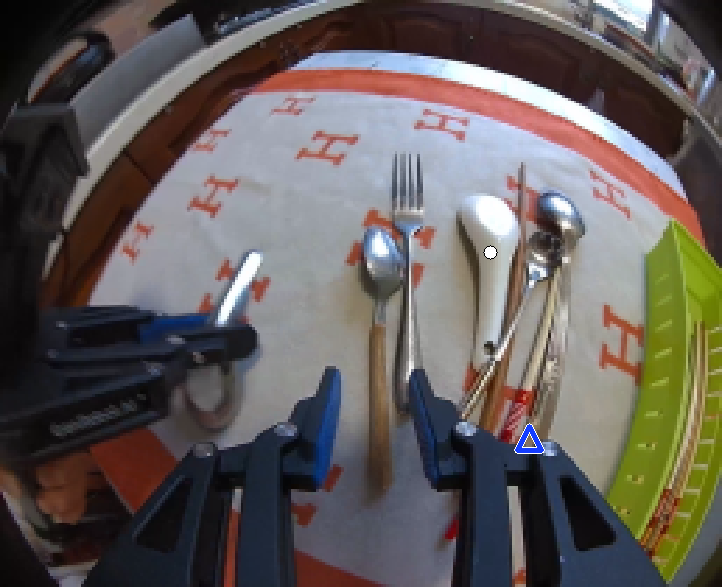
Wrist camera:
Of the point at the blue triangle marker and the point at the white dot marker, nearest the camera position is the point at the blue triangle marker.
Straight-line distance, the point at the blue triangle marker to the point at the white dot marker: 105 mm.
